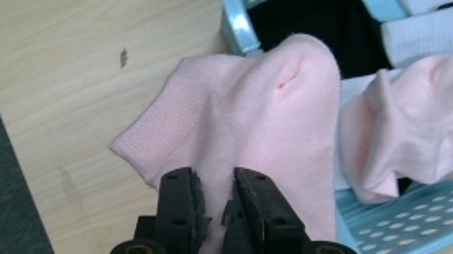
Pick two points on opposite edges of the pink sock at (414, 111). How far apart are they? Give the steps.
True span ≈ 8.0 cm
Opposite edges: (402, 73), (437, 180)
Span in pixels = sqrt((437 - 402)^2 + (180 - 73)^2) = 113 px
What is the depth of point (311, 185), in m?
0.119
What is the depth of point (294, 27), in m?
0.282
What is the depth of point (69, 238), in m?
0.284
